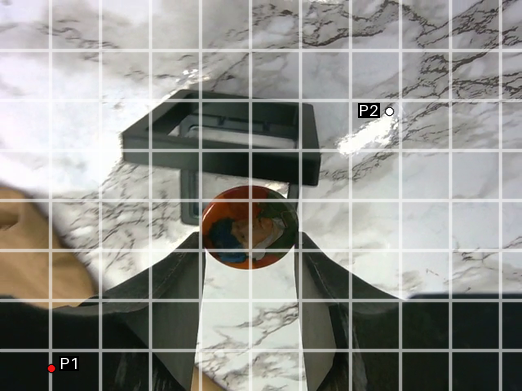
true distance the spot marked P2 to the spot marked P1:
0.17 metres
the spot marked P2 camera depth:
0.17 metres
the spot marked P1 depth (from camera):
0.05 metres
